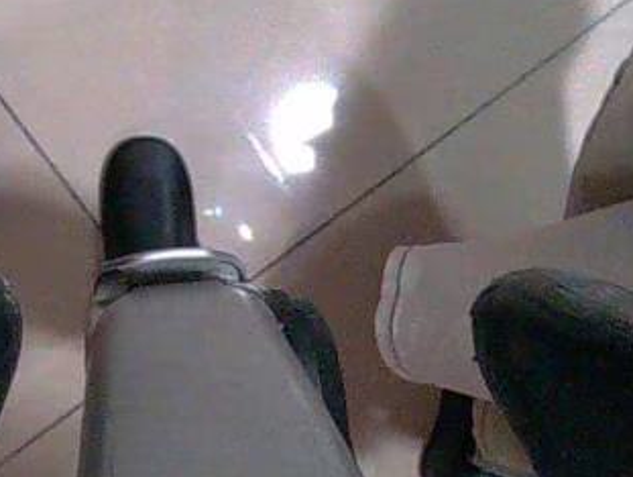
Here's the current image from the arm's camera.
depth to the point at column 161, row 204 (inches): 24
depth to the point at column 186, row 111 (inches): 24
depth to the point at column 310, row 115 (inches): 25
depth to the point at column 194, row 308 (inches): 11
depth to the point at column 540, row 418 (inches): 4
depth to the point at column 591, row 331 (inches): 4
